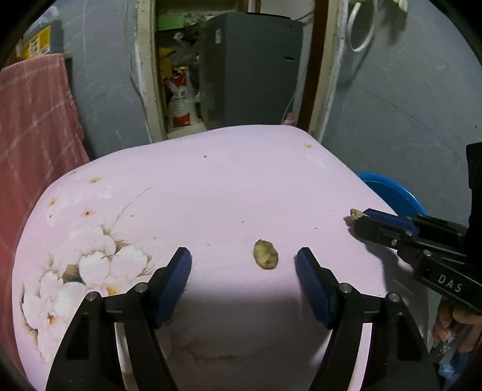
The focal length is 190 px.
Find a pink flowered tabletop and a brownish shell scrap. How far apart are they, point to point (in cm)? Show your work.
Pink flowered tabletop: pixel (211, 186), depth ≈ 17.3 cm
Brownish shell scrap: pixel (265, 254), depth ≈ 12.3 cm
Gap in the image plane ≈ 6.8 cm
Depth gap = 17.3 − 12.3 = 5.0 cm
Straight-line distance = √(gap in the image plane² + depth gap²) = √(6.8² + 5.0²) = 8.4 cm
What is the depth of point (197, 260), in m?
0.118
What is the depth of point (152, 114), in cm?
49.3
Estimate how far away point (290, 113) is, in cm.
107.0
